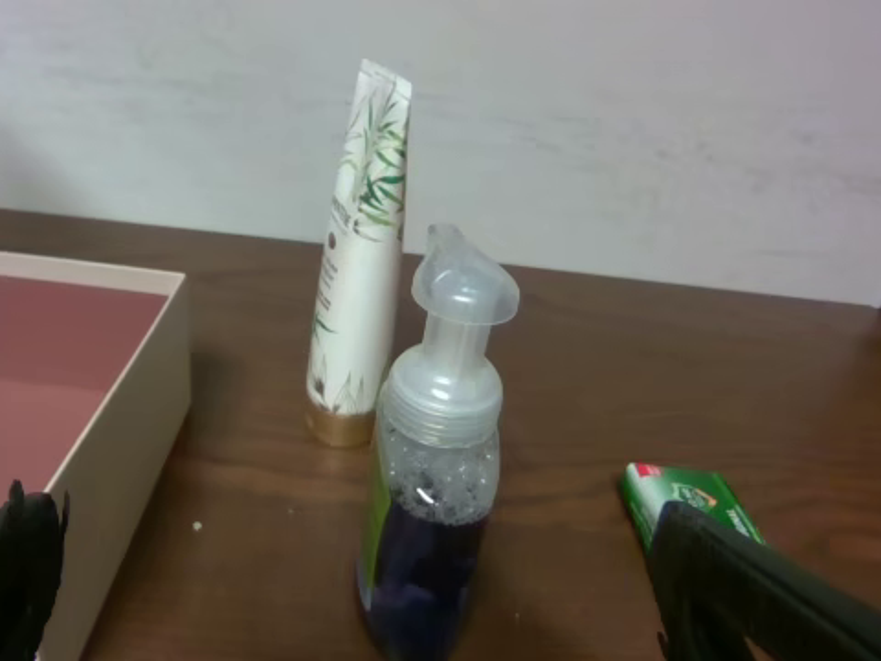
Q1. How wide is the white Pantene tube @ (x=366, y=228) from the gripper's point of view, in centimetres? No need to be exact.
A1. That'd be about 4 cm.

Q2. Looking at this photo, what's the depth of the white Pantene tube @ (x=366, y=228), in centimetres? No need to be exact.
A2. Depth: 29 cm.

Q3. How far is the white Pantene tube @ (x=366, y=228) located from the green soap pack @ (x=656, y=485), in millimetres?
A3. Straight line: 208 mm.

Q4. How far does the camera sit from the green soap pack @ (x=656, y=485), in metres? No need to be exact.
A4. 0.32 m.

